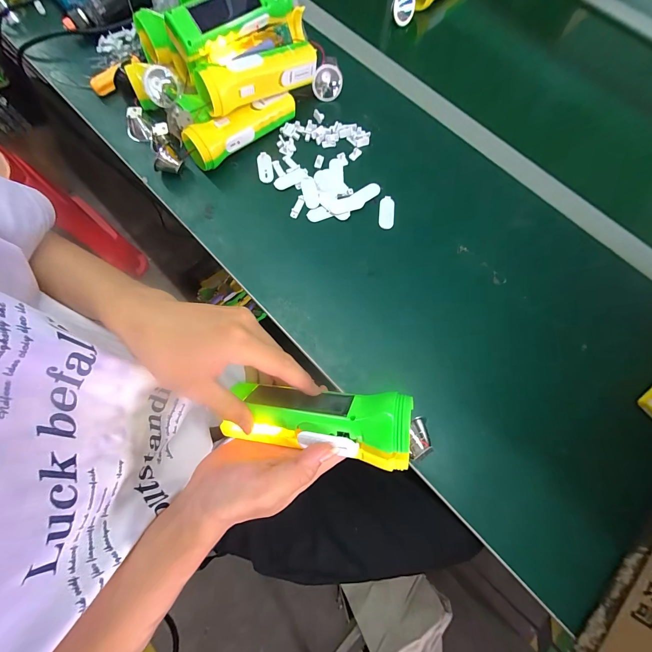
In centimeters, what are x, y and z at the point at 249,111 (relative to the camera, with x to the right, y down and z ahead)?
(-10.4, -29.3, 39.7)

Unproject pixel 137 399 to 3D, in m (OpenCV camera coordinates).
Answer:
(-0.170, 0.067, 0.262)

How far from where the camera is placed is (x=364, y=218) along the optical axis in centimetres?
39.8

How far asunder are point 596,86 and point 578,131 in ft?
0.305

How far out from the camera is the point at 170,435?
307mm

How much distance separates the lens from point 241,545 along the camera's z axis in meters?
0.354

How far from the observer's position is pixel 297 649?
0.870 metres

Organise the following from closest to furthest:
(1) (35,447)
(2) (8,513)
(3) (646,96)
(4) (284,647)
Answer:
(2) (8,513) < (1) (35,447) < (3) (646,96) < (4) (284,647)

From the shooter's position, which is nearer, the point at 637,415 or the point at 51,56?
the point at 637,415

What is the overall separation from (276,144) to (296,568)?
567 millimetres

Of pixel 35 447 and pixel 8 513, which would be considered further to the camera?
pixel 35 447

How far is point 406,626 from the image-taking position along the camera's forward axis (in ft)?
2.433

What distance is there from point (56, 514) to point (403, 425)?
0.235m

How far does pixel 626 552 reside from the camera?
29.5 centimetres

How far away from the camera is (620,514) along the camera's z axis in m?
0.308

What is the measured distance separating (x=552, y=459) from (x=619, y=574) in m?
0.107

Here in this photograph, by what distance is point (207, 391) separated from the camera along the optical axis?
0.704 ft

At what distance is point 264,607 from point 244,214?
3.776 feet

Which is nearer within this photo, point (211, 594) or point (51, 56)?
point (51, 56)

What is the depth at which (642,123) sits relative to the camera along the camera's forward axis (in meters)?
0.715

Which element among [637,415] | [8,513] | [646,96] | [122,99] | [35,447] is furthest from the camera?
[646,96]

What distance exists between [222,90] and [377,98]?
0.816 feet

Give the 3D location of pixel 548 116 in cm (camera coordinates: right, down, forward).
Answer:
(59.5, -56.1, 77.6)
